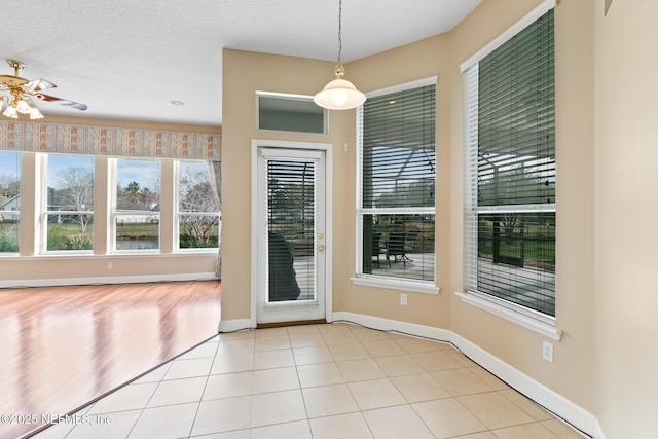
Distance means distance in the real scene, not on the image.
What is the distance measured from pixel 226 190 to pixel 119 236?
3937 mm

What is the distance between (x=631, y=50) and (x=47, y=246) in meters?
7.96

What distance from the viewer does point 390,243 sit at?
3443mm

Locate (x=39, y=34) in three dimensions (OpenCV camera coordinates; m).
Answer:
(-2.94, -1.88, 3.09)

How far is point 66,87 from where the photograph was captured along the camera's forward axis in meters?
4.39

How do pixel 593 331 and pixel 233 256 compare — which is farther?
pixel 233 256

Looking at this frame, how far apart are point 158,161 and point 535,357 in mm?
6575

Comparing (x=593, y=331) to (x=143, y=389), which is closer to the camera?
(x=593, y=331)

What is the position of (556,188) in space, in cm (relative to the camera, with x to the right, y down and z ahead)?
(151, -20, 202)

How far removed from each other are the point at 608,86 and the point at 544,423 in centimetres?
201

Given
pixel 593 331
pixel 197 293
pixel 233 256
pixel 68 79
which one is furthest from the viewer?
pixel 197 293

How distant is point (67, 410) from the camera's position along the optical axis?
2018mm

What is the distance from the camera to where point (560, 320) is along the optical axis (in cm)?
197

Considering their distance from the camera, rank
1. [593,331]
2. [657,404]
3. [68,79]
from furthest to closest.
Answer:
[68,79] > [593,331] > [657,404]

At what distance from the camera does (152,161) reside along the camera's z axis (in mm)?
6051

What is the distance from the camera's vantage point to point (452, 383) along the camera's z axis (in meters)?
2.35

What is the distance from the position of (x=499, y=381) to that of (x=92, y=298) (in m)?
5.59

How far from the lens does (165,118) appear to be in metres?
5.74

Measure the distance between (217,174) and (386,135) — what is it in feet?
13.4

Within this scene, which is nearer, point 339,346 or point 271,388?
point 271,388

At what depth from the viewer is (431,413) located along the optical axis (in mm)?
1989

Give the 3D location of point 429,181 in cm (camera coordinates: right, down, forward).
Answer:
(105, -40, 320)

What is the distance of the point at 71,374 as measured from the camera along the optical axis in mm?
2471
